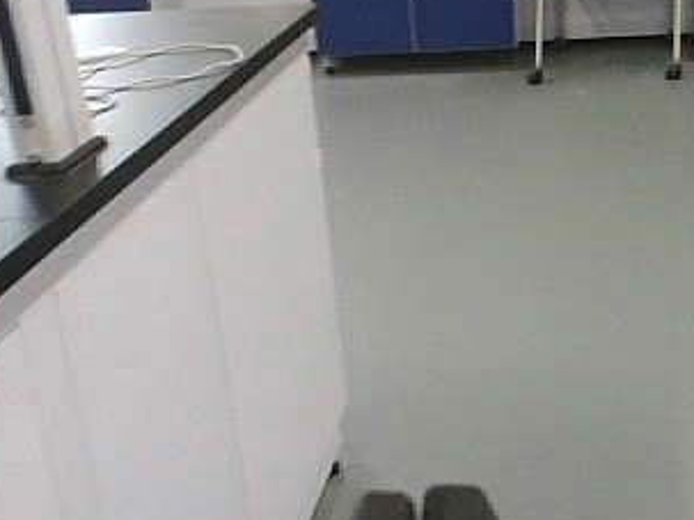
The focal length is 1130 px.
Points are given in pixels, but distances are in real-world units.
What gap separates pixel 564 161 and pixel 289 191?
1.79 m

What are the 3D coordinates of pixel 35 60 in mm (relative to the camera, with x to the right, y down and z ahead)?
(-271, -174, 1018)

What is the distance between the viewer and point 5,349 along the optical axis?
884 millimetres

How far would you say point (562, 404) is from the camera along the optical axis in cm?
201.5

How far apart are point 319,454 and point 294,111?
53.8cm

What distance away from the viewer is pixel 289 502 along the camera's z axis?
1.61 metres

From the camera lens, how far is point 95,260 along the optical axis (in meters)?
1.03

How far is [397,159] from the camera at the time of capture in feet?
11.21

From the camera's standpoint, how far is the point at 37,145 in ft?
3.42

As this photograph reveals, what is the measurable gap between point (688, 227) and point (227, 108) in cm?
165.9

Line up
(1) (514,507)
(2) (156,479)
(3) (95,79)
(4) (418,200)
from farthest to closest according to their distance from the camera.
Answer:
(4) (418,200) → (1) (514,507) → (3) (95,79) → (2) (156,479)

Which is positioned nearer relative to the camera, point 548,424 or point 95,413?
point 95,413

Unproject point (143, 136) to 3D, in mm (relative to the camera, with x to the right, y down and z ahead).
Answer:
(-199, -121, 1127)

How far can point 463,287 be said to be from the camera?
252.9 cm

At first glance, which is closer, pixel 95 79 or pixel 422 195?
pixel 95 79

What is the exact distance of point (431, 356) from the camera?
2.24 m

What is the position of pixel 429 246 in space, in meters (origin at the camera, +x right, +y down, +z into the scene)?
(0.202, -0.034, 2.768)

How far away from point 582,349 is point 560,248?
506mm

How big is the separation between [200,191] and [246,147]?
6.57 inches

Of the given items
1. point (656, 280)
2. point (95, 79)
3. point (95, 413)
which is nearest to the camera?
point (95, 413)

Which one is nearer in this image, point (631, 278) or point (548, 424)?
point (548, 424)

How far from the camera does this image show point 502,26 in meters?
4.17

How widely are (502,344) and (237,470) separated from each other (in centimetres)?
96.4
